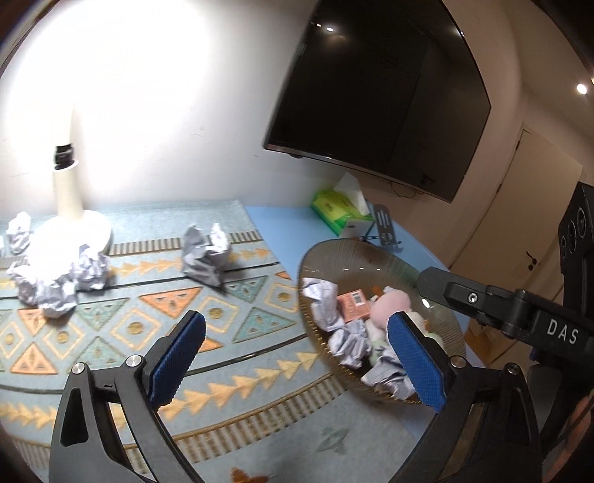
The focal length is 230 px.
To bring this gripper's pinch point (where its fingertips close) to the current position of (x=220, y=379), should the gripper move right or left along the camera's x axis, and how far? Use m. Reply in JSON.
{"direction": "left", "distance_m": 0.073}

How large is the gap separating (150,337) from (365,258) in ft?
1.072

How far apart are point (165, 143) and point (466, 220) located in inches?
80.29

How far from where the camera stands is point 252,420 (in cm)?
16.7

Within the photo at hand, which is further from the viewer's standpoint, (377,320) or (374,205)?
(374,205)

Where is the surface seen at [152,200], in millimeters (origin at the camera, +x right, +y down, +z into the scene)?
(-263, -88, 355)

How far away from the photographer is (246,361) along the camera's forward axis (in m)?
0.218

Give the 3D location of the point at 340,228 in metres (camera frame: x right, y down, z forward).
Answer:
(0.103, -0.043, 0.502)

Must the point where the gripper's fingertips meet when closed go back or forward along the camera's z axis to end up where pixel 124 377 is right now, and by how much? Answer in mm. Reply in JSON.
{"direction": "back", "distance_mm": 79}

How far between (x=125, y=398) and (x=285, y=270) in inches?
12.61

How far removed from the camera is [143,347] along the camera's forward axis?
18.2 centimetres

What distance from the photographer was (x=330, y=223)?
1.731 feet

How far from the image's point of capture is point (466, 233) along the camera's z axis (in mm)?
1729

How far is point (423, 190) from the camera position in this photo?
2.097 ft

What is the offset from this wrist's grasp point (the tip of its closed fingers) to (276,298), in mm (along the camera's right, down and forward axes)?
(-25, 34, 176)

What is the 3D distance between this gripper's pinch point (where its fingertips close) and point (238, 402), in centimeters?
13.3

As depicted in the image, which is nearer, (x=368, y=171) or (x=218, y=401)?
(x=218, y=401)

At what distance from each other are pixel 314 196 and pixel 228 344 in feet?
1.433

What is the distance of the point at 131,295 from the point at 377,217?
44.8 centimetres

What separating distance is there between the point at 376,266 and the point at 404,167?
30.9 cm

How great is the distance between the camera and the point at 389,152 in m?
0.446

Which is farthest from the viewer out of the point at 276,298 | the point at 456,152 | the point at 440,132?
the point at 456,152

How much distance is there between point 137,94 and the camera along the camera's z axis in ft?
0.749

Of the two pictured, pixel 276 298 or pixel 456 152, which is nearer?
pixel 276 298

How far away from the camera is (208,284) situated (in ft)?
0.892

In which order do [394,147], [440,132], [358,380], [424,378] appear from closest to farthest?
[424,378]
[358,380]
[394,147]
[440,132]

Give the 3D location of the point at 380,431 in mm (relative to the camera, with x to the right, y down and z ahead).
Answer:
(96, 207, 181)
